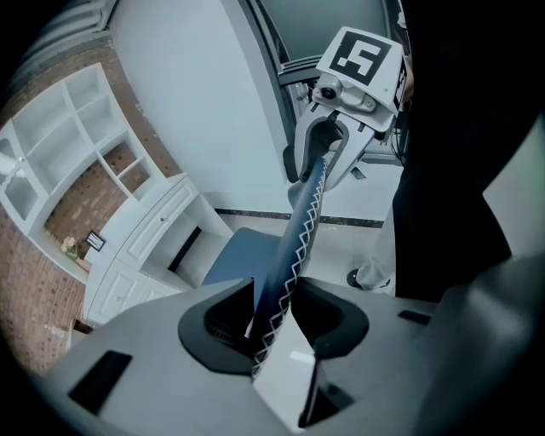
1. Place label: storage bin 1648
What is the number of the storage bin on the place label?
Bin 1648
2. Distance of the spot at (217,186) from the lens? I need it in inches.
48.2 in
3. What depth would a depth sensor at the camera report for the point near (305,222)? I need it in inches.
4.6 in
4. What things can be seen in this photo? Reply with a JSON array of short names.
["gripper in the foreground", "dark blue item with white zigzag stitching", "second gripper device with a black and white square marker", "white desk with shelves", "brick wall", "picture frame", "blue seat", "person in dark clothing"]
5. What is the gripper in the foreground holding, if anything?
It is holding a long, dark blue item with white zigzag stitching along its edge.
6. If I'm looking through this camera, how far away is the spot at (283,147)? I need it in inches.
32.8 in
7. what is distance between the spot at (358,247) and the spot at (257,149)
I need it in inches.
39.0 in
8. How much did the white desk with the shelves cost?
The photo can't show what the desk cost, so I can't tell.
